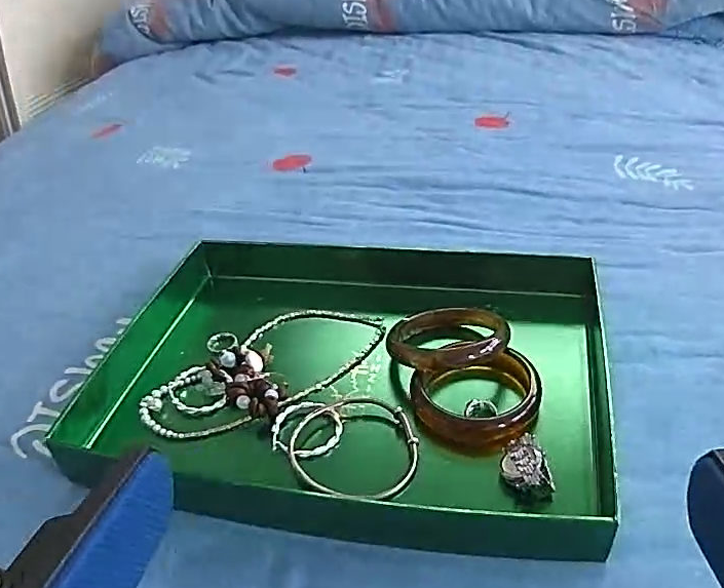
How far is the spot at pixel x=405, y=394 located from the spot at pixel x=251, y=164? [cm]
41.1
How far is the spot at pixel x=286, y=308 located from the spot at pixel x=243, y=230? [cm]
14.1
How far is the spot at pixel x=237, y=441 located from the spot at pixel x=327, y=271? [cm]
16.4
